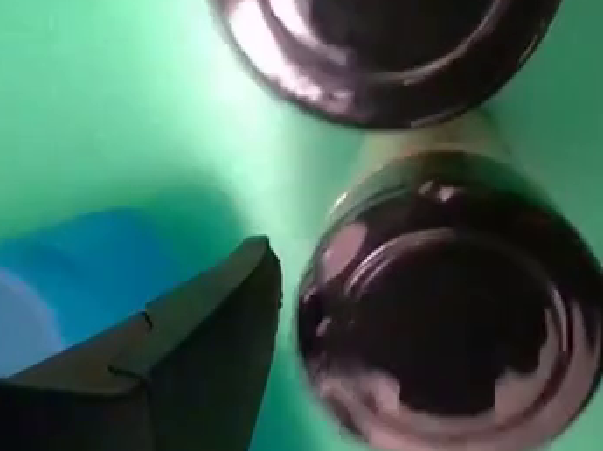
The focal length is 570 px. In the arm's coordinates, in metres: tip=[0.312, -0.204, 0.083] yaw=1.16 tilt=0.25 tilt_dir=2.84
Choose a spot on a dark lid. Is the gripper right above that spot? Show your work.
Dark lid: at (455, 336)
Spot straight below the gripper: (440, 267)
Gap right in the picture ≈ 0.001 m
Gap up in the picture ≈ -0.003 m
Picture right, in the arm's axes = (cos(yaw), sin(yaw)) = (cos(1.16), sin(1.16)) = (0.399, 0.917)
Picture up, in the arm's axes = (-sin(yaw), cos(yaw)) = (-0.917, 0.399)
Move = gap right × picture right + gap up × picture up = 0.001 × (0.399, 0.917) + (-0.003) × (-0.917, 0.399) = (0.003, 0.000) m
New position = tip + move = (0.312, -0.204) + (0.003, 0.000) = (0.315, -0.204) m
Length of the move = √(0.003² + 0.000²) = 0.003 m
Lined up (within 0.02 m)? 0.003 < 0.02, so yes
